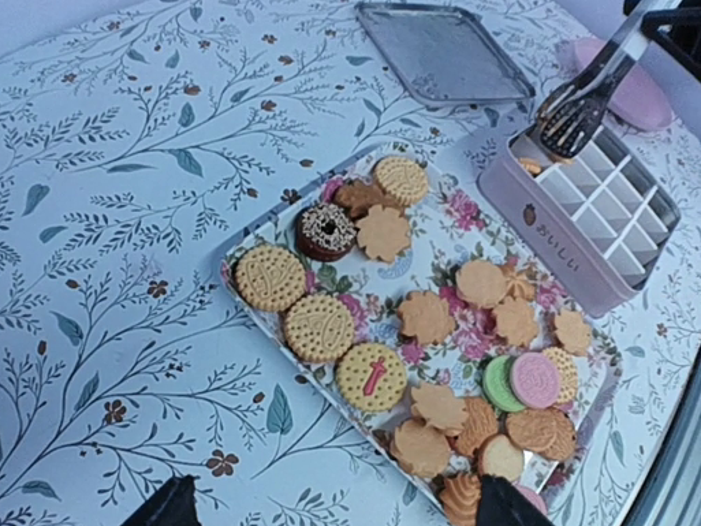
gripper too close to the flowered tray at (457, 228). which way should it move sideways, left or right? Left
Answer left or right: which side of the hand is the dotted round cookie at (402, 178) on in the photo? Right
